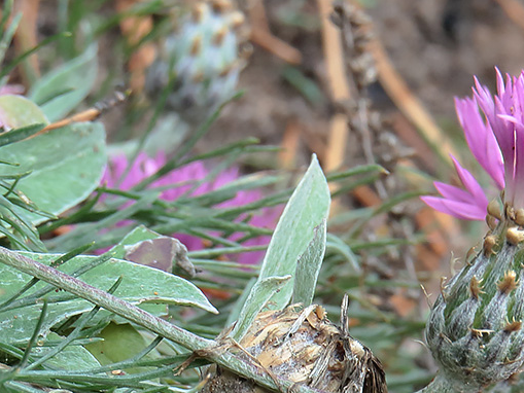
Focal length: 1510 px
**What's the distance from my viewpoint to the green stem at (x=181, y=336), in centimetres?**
Around 16.9 centimetres

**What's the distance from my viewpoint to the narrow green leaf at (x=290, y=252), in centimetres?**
Around 18.7 centimetres

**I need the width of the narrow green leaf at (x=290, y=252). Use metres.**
Around 0.007 metres

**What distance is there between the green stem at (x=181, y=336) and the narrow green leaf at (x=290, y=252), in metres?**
Around 0.024 metres

